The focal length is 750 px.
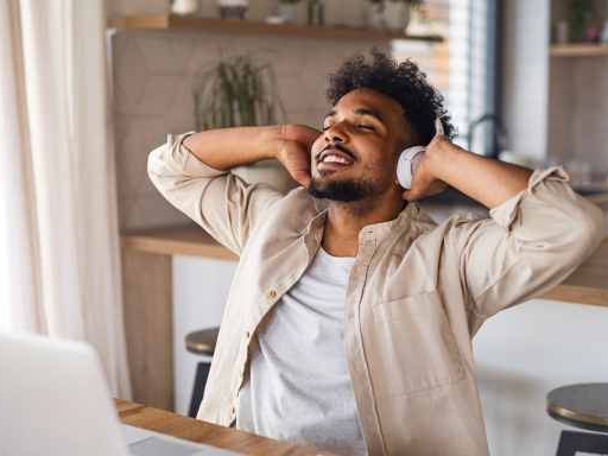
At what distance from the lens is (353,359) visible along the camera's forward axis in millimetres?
1326

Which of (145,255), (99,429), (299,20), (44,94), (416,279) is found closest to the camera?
(99,429)

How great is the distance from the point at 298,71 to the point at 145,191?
0.90 meters

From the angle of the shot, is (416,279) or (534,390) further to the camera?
(534,390)

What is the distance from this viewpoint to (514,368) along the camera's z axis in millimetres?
1915

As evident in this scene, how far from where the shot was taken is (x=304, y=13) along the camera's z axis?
3.09m

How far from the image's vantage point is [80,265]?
2313mm

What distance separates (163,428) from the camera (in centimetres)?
115

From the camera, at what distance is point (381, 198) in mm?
1483

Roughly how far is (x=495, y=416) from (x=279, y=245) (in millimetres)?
832

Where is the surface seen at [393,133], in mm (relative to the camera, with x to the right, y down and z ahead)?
(177, -186, 1476)

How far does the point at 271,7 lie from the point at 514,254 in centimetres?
203

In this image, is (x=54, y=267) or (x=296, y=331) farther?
(x=54, y=267)

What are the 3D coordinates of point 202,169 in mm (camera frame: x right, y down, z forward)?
(-227, -132, 1680)

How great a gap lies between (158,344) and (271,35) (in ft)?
3.89

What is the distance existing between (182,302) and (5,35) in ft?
3.41

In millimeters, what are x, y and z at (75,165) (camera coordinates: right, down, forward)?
(-698, -190, 2296)

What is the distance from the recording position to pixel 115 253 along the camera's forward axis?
8.03ft

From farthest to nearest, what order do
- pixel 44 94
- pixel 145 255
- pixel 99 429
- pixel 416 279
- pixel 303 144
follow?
pixel 145 255 → pixel 44 94 → pixel 303 144 → pixel 416 279 → pixel 99 429

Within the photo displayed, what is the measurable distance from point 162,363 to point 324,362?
141 cm

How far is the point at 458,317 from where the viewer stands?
1.32m

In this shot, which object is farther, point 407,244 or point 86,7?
point 86,7

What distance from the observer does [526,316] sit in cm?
189
